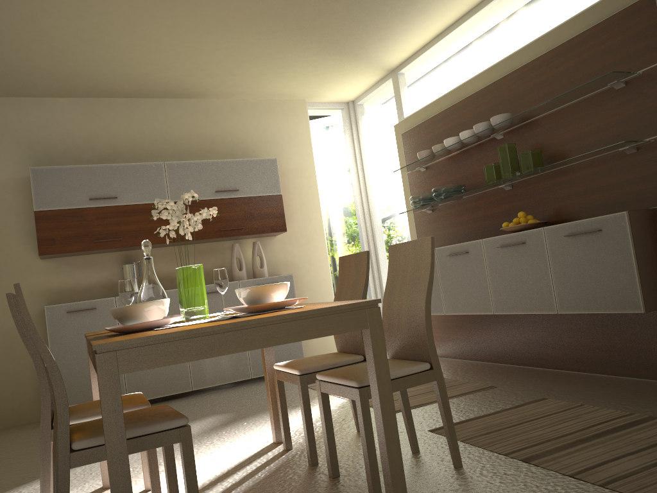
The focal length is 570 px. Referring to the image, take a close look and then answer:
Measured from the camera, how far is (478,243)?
4.32 meters

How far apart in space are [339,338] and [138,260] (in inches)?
121

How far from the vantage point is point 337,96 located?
21.7ft

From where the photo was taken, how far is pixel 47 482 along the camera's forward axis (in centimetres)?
230

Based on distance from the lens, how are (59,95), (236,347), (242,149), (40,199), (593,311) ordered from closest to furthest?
(236,347) < (593,311) < (40,199) < (59,95) < (242,149)

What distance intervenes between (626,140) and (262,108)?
3.92 m

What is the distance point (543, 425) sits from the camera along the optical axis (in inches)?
114

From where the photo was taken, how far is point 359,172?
6.81m

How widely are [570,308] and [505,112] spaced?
65.0 inches

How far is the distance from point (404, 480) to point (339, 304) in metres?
0.68

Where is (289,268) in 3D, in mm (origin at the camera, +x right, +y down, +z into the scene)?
(-433, 243, 6238)

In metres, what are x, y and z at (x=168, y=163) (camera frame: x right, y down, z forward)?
(-1.55, -0.80, 5.49)

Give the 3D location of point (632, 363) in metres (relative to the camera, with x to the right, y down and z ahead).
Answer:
(1.93, 0.74, 3.62)

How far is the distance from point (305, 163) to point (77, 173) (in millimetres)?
2423

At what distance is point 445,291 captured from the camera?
15.6ft

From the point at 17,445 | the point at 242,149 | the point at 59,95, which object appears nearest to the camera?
the point at 17,445

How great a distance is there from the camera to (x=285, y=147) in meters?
6.39

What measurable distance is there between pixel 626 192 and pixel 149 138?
14.4 feet

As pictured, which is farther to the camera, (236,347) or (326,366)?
(326,366)

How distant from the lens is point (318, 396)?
2.61m

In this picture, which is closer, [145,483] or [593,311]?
[145,483]

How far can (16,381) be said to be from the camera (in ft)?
16.6

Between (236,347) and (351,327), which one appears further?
(351,327)
